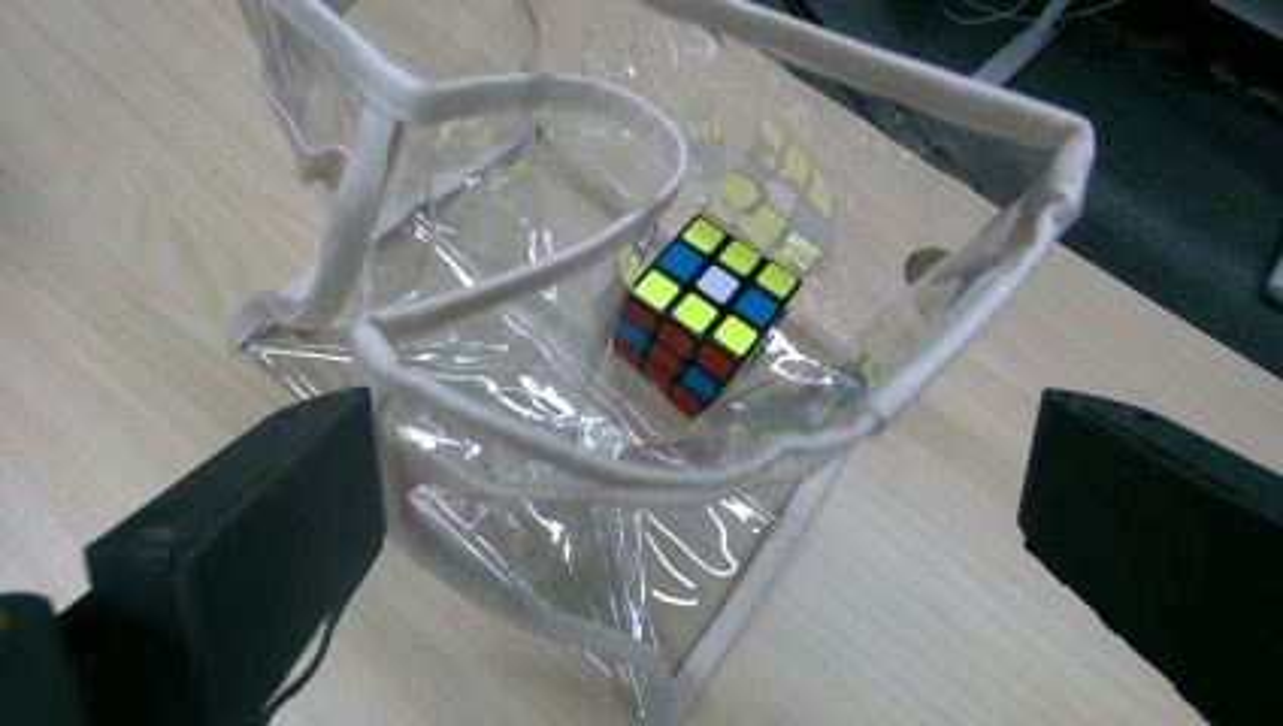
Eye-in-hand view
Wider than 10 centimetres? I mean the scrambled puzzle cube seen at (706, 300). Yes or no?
No.
